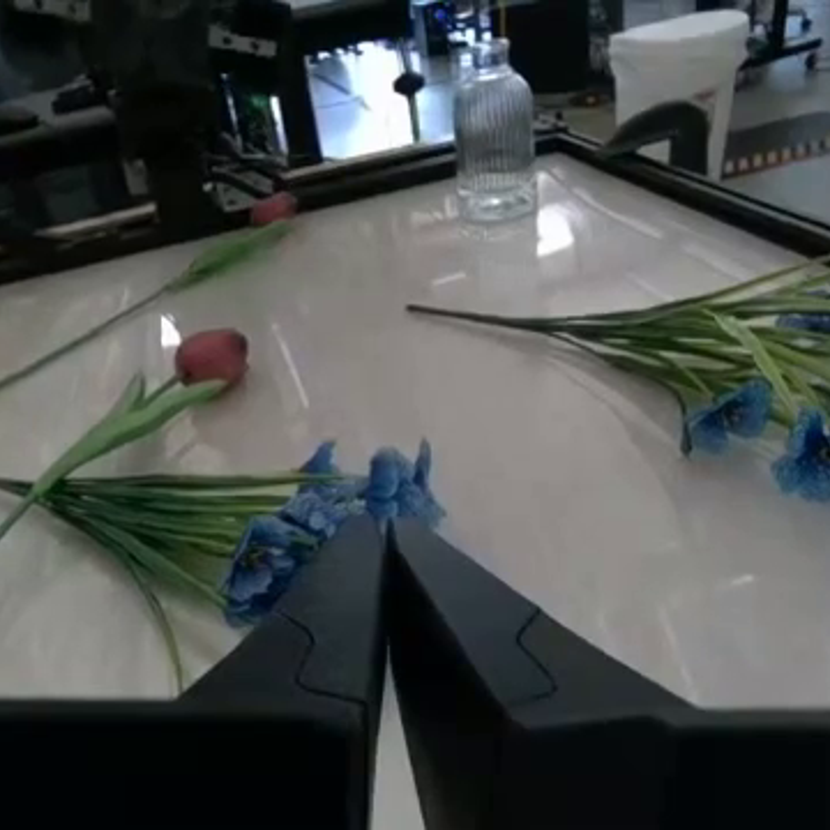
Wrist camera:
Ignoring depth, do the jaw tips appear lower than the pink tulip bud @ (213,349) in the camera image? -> yes
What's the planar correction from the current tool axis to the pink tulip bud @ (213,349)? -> left by 6.8 cm; down by 5.6 cm
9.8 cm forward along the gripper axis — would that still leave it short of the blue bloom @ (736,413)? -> yes
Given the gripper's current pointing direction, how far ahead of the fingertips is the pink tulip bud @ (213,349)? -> approx. 31.4 cm
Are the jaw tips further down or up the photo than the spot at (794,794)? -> up
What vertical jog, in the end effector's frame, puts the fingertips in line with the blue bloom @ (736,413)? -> down by 4.8 cm
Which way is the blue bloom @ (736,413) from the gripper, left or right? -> right
